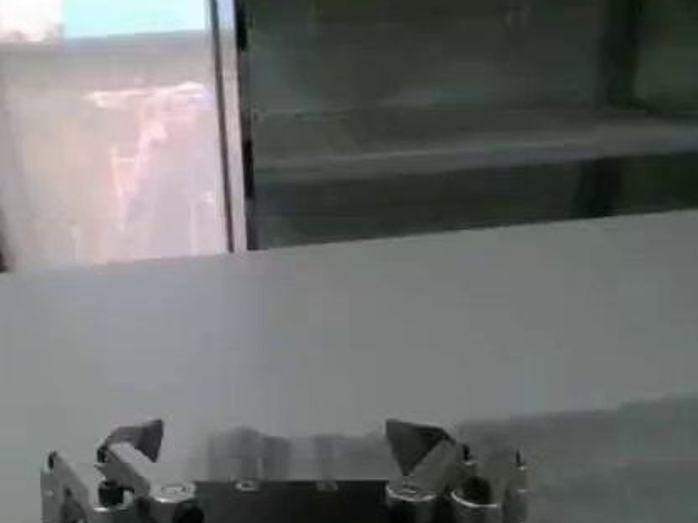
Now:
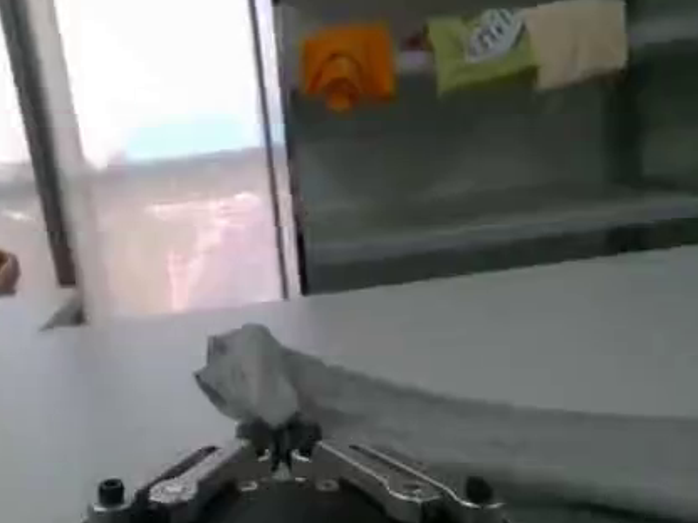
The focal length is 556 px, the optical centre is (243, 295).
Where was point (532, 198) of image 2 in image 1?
[512, 116]
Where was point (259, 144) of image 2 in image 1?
[202, 27]
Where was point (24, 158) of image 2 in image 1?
out of view
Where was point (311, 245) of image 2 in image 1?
[258, 157]
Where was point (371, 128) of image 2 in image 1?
[337, 16]
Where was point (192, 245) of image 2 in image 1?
[120, 146]
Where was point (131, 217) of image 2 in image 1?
[48, 107]
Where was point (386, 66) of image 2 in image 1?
out of view
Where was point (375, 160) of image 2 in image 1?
[338, 56]
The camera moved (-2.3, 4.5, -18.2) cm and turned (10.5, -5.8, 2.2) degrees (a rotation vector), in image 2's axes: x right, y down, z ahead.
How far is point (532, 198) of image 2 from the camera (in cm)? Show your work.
Match in image 1: (512, 116)
Lens distortion: small
With the camera's turn undone = (512, 116) rotated by (-10.5, 5.8, -2.2) degrees = (566, 206)
Parallax in x = 566 − 532 = 34 px
Pixels from centre = 566 − 243 = 323 px
Depth = (focal length × move right − pixels from centre × move ahead) / parallax = (556 × (-2.3) − 323 × (-18.2)) / 34 = (-1278.8 − (-5878.6)) / 34 = 4599.8 / 34 = 135.3 cm
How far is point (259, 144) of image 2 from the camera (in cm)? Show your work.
Match in image 1: (202, 27)
Lens distortion: small
With the camera's turn undone = (202, 27) rotated by (-10.5, 5.8, -2.2) degrees = (252, 145)
Parallax in x = 252 − 259 = -7 px, too small to triangulate
Estimated depth ≈ 167.2 cm
